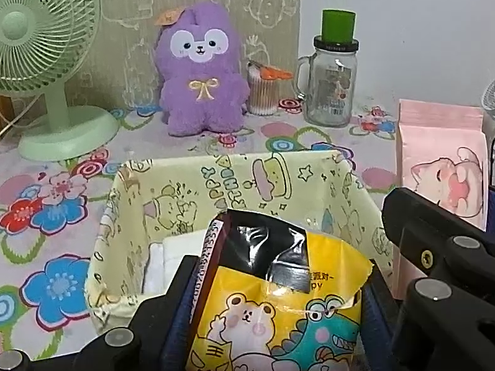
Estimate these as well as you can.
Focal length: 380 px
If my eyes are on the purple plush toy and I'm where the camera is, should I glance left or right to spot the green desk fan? left
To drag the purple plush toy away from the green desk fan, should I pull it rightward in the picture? yes
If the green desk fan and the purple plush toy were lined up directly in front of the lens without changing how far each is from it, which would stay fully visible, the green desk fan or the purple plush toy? the green desk fan
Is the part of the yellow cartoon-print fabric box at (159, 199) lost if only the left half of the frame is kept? no
